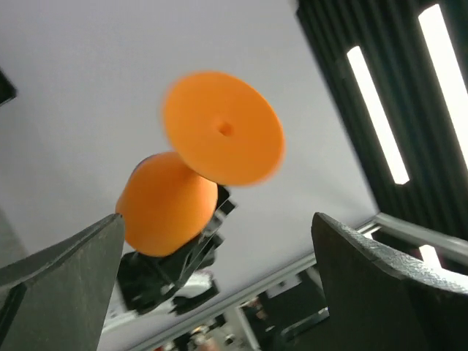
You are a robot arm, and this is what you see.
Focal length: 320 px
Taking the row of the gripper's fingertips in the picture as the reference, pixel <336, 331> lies below it.
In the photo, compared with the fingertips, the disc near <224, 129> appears higher.
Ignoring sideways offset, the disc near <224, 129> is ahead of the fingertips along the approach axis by 5.0 centimeters.
